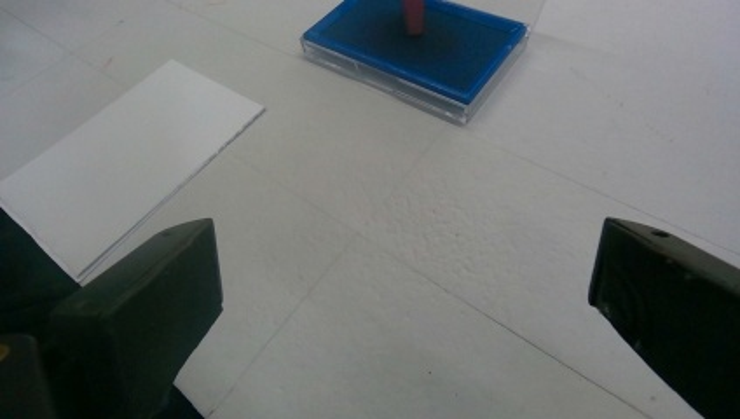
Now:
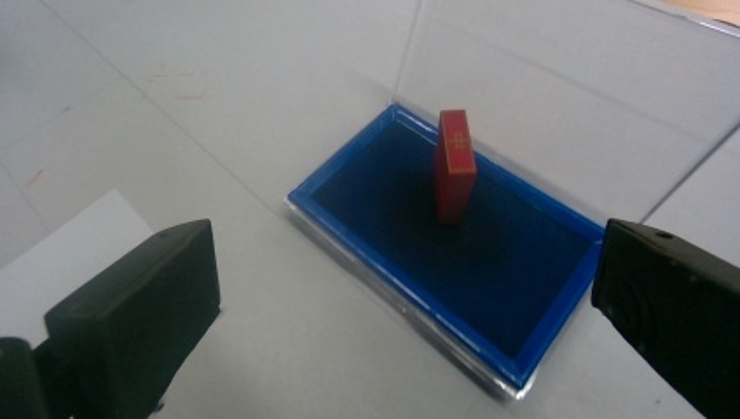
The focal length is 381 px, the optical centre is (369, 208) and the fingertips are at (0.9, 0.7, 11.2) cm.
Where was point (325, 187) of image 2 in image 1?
[328, 28]
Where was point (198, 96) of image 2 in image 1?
[221, 2]
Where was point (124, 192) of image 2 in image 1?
[180, 60]
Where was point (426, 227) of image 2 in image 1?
[400, 39]
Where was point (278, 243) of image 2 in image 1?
[299, 73]
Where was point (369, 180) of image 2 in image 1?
[358, 21]
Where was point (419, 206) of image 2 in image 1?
[394, 30]
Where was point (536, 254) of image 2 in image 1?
[473, 41]
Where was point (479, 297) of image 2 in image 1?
[439, 66]
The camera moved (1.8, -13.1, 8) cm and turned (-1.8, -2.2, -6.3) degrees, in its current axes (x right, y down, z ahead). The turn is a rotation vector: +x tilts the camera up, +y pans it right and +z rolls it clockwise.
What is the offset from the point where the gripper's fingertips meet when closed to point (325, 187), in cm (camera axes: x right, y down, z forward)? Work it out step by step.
In image 1: (328, 28)
Lens distortion: small
Corrected for the turn = (328, 28) rotated by (1.8, 2.2, 6.3) degrees = (363, 11)
Shift in y = 11 - 187 = -176 px
Pixels from centre = 11 - 208 = -197 px
Depth = (focal length · move down - pixels from centre · move ahead) / shift = (381 · (-13.1) - (-197) · 8) / (-176) = (-4991.1 - (-1576)) / (-176) = -3415.1 / (-176) = 19.4 cm
Right of the camera = (x - centre x) · depth / focal length = (325 - 369) · 19.4 / 381 = -2.2 cm
Down from the camera = (y - centre y) · depth / focal length = (187 - 208) · 19.4 / 381 = -1.1 cm
Offset = (right, down, depth) - fingertips = (-2.2, -1.1, 19.4) - (0.9, 0.7, 11.2) = (-3.1, -1.8, 8.2) cm
Would the fingertips close on that exact spot? no
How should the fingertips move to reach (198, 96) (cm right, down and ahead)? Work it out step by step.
In image 1: (221, 2)
Lens distortion: small
Corrected for the turn = (221, 2) rotated by (1.8, 2.2, 6.3) degrees = (259, -25)
Shift in y = -25 - 96 = -121 px
Pixels from centre = -25 - 208 = -233 px
Depth = (focal length · move down - pixels from centre · move ahead) / shift = (381 · (-13.1) - (-233) · 8) / (-121) = (-4991.1 - (-1864)) / (-121) = -3127.1 / (-121) = 25.8 cm
Right of the camera = (x - centre x) · depth / focal length = (198 - 369) · 25.8 / 381 = -11.6 cm
Down from the camera = (y - centre y) · depth / focal length = (96 - 208) · 25.8 / 381 = -7.6 cm
Offset = (right, down, depth) - fingertips = (-11.6, -7.6, 25.8) - (0.9, 0.7, 11.2) = (-12.5, -8.3, 14.6) cm
Would the fingertips close on that exact spot? no
